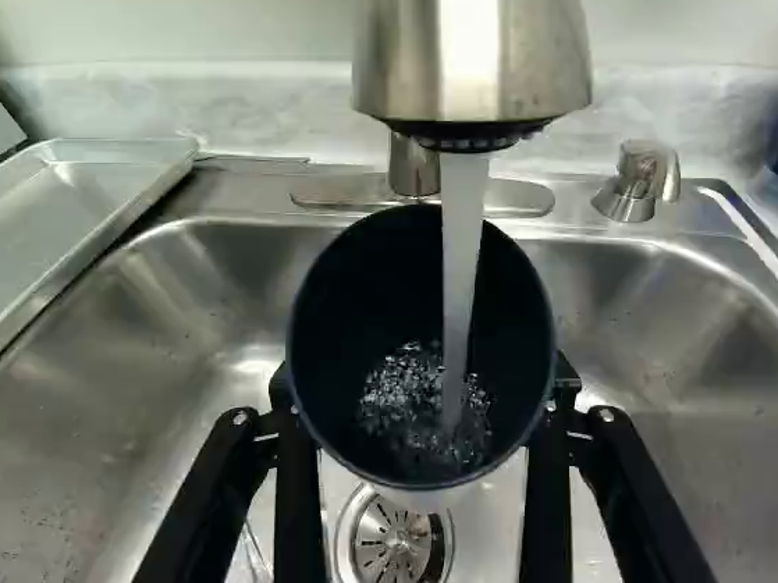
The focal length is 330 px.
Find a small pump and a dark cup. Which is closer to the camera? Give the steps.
Small pump: pixel (640, 180), depth ≈ 27.6 cm
Dark cup: pixel (327, 333), depth ≈ 13.4 cm
Comparison: 13.4 < 27.6
Closer: dark cup
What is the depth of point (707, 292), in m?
0.26
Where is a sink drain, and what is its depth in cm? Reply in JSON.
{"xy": [387, 541], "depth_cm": 31.5}
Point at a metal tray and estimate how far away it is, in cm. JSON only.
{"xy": [67, 214], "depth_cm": 33.2}
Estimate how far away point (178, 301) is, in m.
0.34
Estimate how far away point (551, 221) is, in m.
0.30
